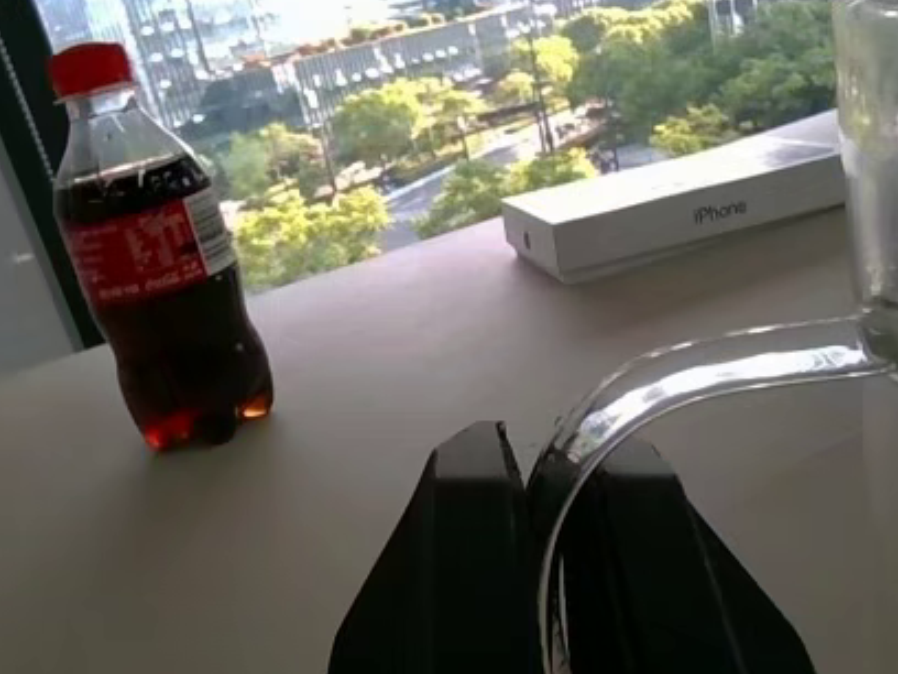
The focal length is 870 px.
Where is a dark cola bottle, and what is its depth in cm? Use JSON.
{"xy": [159, 265], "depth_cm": 31.3}
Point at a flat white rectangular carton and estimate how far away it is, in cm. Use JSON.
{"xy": [687, 210], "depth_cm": 43.7}
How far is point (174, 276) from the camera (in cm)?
31.6
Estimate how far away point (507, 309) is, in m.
0.416
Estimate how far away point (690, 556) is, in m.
0.070
